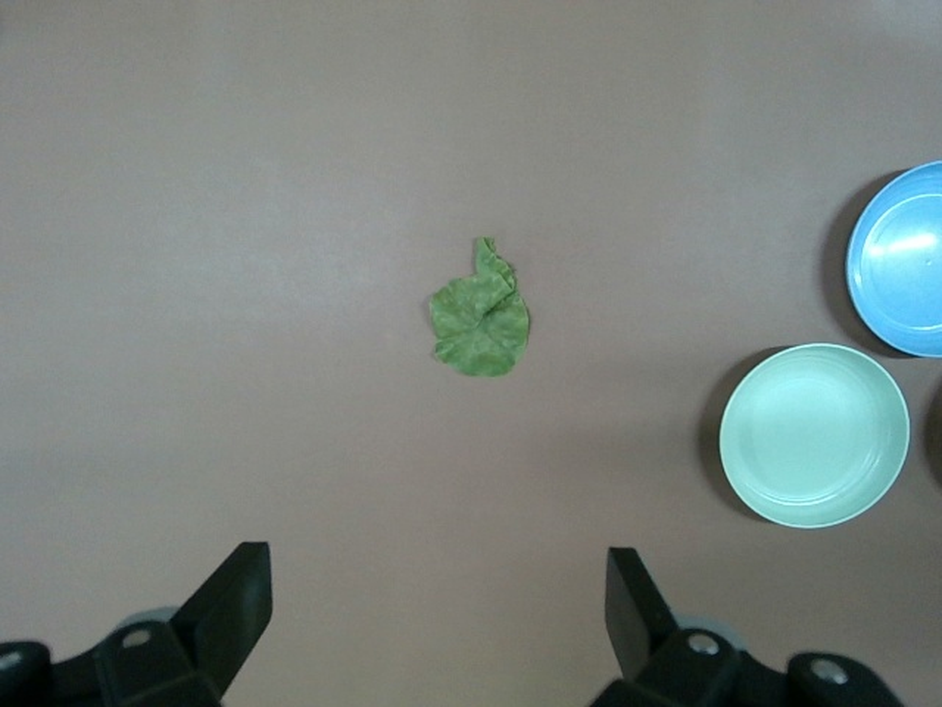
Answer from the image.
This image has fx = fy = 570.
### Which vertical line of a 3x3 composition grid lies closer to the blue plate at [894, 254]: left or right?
Right.

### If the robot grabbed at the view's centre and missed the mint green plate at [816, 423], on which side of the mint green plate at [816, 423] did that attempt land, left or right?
Left.

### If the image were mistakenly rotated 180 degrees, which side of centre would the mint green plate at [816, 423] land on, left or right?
Left.

